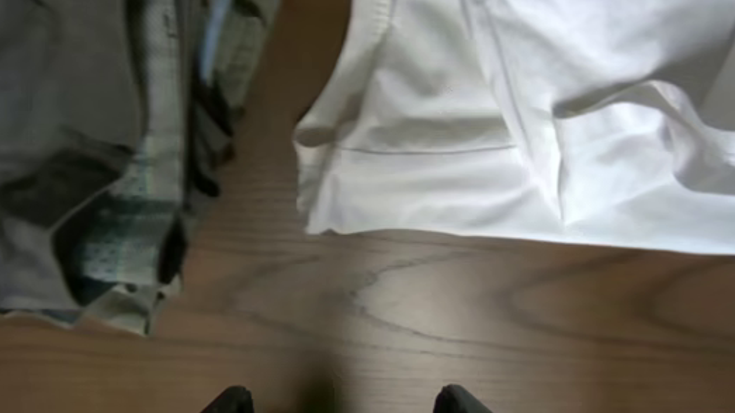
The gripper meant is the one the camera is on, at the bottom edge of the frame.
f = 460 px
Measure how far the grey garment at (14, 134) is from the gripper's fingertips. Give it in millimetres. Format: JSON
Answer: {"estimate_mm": 245}
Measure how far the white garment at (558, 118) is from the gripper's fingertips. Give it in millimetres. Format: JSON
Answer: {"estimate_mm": 226}
